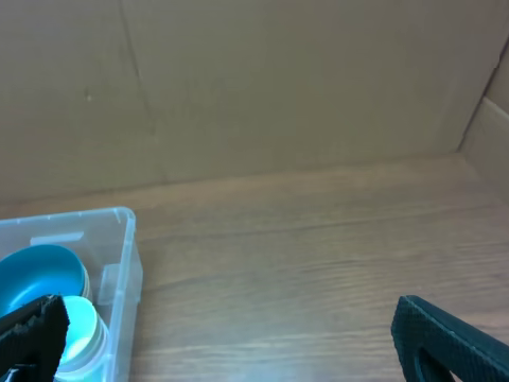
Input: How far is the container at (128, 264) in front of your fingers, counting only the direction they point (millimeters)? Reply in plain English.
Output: The forward offset of the container at (128, 264) from the gripper's fingertips along the tool axis is 312mm.
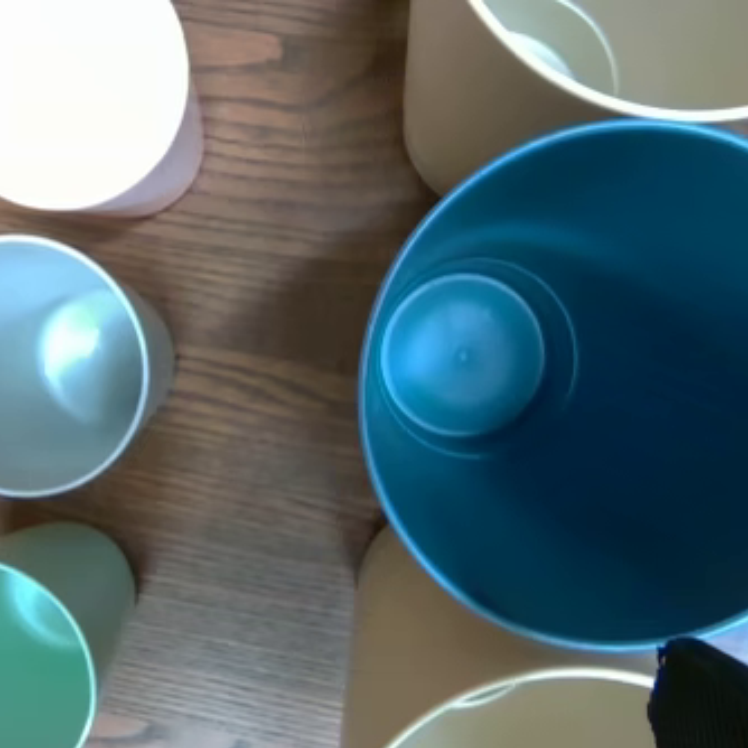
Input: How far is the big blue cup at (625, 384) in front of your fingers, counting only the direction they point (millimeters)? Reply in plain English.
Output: The forward offset of the big blue cup at (625, 384) from the gripper's fingertips along the tool axis is 129mm.
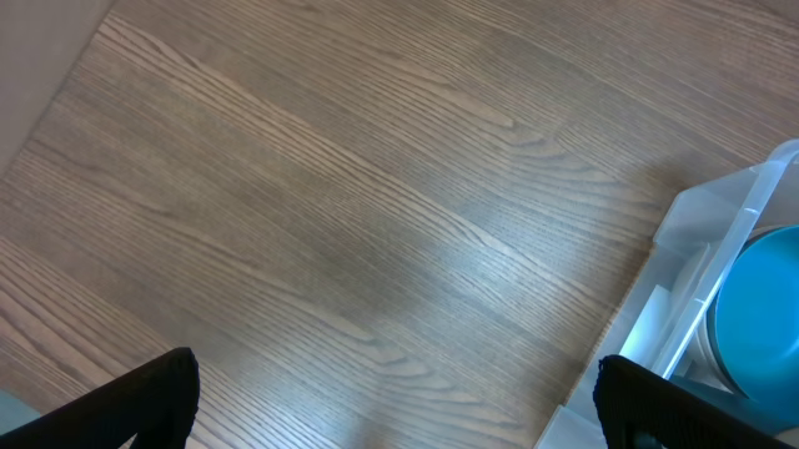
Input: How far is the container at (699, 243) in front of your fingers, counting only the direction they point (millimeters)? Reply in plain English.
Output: The forward offset of the container at (699, 243) from the gripper's fingertips along the tool axis is 262mm.
